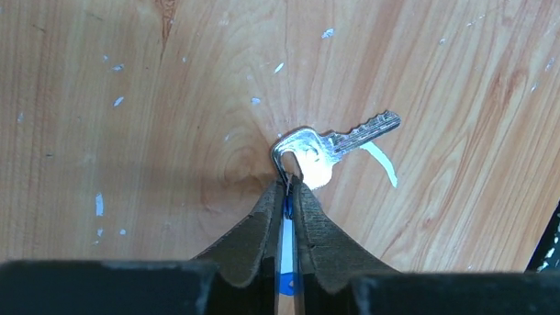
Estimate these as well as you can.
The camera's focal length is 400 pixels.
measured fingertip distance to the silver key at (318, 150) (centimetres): 1.9
